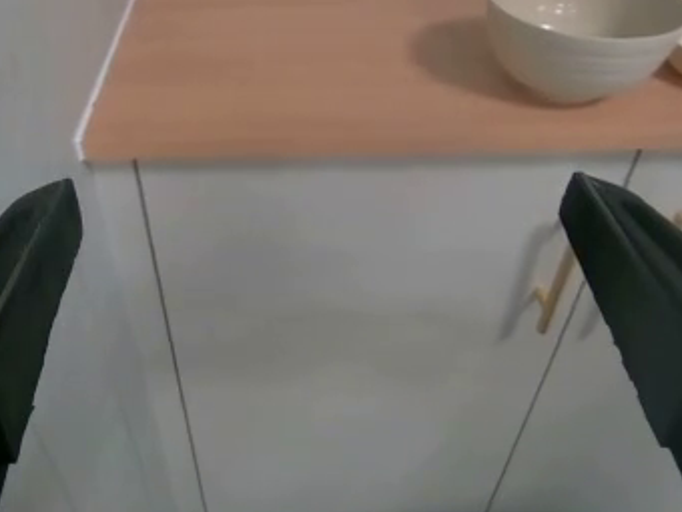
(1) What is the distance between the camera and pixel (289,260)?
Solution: ~56.3 centimetres.
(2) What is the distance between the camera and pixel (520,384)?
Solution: ~73.0 centimetres.
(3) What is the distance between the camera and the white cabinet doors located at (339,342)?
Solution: ~66.4 centimetres.
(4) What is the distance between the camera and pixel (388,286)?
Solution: ~60.2 centimetres.
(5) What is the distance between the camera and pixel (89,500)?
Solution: ~48.9 centimetres.
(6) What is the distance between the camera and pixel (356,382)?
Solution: ~71.9 centimetres.
